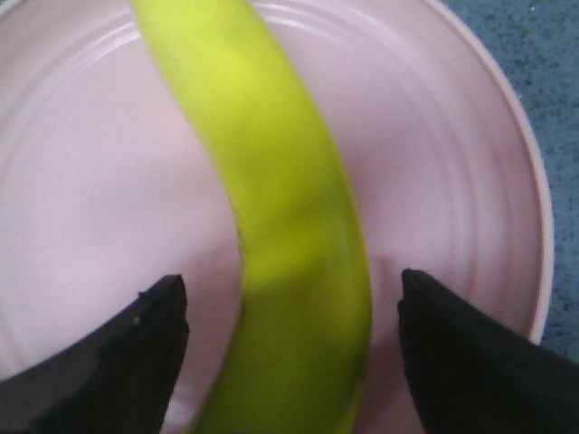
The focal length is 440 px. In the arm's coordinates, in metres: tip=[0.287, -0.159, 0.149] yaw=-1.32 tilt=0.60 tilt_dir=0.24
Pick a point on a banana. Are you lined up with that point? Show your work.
Banana: pixel (280, 225)
Spot straight below the gripper: (286, 323)
Gap right in the picture ≈ -0.003 m
Gap up in the picture ≈ 0.030 m
Picture right, in the arm's axes = (cos(yaw), sin(yaw)) = (cos(-1.32), sin(-1.32)) = (0.248, -0.969)
Picture up, in the arm's axes = (-sin(yaw), cos(yaw)) = (0.969, 0.248)
Move = gap right × picture right + gap up × picture up = -0.003 × (0.248, -0.969) + 0.030 × (0.969, 0.248) = (0.028, 0.010) m
Goal = tip + move = (0.287, -0.159) + (0.028, 0.010) = (0.315, -0.149) m
Length of the move = √(0.028² + 0.010²) = 0.030 m
Lined up (within 0.02 m)? 0.030 ≥ 0.02, so no
